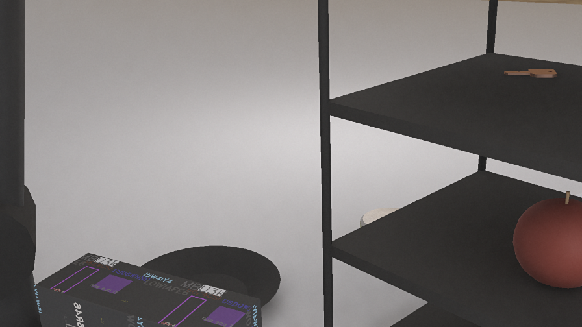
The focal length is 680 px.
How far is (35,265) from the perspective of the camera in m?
0.936

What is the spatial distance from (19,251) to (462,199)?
454 millimetres

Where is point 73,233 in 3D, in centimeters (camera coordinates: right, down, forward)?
(-32.9, 10.6, 102.7)

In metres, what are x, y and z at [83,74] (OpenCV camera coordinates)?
(-0.625, -0.269, 2.041)

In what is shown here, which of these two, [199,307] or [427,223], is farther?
[427,223]

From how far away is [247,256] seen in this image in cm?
89.9

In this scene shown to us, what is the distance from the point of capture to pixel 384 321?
78.3 centimetres

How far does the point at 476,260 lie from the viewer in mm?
602

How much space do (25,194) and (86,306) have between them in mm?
300

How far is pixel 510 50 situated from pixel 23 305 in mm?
1807

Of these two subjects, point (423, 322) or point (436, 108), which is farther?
point (423, 322)

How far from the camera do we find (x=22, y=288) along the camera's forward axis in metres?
0.699

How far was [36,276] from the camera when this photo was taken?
0.909 m

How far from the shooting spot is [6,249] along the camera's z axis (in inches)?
25.56

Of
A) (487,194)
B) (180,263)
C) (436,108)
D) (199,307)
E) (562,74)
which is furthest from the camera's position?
(180,263)

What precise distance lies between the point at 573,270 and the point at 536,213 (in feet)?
0.170

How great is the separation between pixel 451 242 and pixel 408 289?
0.271 feet

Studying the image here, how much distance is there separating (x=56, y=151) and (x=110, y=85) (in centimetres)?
55.1

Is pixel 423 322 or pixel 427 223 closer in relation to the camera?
pixel 427 223

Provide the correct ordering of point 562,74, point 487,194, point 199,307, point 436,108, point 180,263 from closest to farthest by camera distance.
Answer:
point 199,307 < point 436,108 < point 562,74 < point 487,194 < point 180,263

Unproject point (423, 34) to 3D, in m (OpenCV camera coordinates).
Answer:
(0.480, -0.471, 2.464)

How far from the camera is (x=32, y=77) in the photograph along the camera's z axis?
6.641 feet

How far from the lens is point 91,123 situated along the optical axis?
5.117 feet
